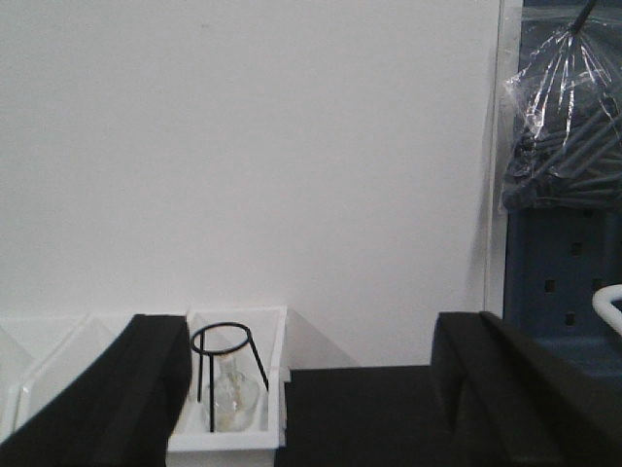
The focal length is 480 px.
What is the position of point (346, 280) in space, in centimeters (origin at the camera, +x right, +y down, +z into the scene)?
(5.6, 10.1, 77.4)

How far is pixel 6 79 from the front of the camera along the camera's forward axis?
0.698 m

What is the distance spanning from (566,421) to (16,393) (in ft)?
2.246

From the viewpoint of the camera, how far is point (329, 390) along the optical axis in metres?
0.748

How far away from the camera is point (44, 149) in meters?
0.724

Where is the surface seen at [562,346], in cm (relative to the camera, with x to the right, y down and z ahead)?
(38.6, 19.8, 74.7)

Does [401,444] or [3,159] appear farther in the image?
[3,159]

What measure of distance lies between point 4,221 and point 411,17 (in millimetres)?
682

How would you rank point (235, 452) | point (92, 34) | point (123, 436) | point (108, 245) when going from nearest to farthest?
point (123, 436), point (235, 452), point (92, 34), point (108, 245)

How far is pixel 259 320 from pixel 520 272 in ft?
1.353

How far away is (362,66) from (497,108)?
0.204m

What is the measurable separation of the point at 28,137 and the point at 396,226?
1.865ft

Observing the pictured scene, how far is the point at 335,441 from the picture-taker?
642 mm

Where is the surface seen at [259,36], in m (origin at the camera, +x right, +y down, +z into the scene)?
(-0.074, -0.256, 0.682)

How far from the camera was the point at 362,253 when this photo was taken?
2.501ft

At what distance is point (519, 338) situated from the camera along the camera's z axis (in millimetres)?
101

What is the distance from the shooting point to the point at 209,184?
73.6 cm

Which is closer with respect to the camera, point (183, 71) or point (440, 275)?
point (183, 71)

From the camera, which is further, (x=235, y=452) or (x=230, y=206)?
(x=230, y=206)

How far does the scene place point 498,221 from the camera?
73.7 centimetres

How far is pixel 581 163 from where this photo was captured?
0.640m

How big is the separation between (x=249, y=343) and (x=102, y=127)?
383 mm

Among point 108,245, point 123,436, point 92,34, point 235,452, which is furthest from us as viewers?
point 108,245
